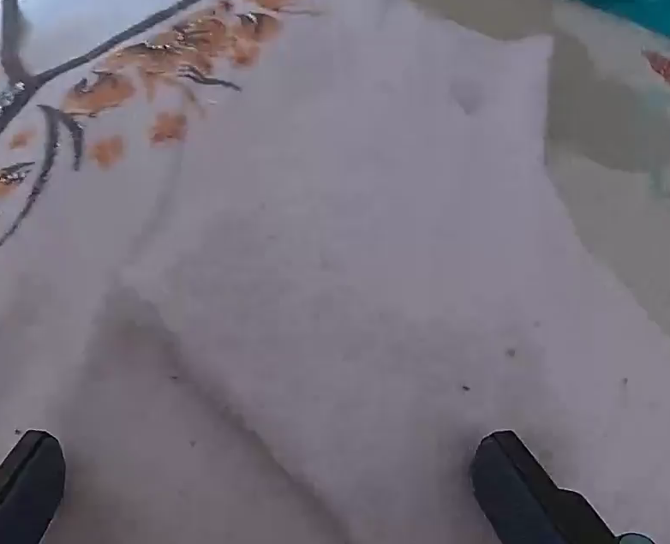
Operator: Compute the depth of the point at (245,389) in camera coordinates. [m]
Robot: 0.129 m.
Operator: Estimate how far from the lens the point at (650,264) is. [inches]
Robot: 6.6 in.
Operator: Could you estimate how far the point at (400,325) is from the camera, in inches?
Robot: 5.7 in.
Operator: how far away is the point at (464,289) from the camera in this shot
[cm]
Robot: 15.4 cm.
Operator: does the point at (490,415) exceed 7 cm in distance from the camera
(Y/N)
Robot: Y.
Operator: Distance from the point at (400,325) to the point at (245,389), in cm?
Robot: 4.6 cm.
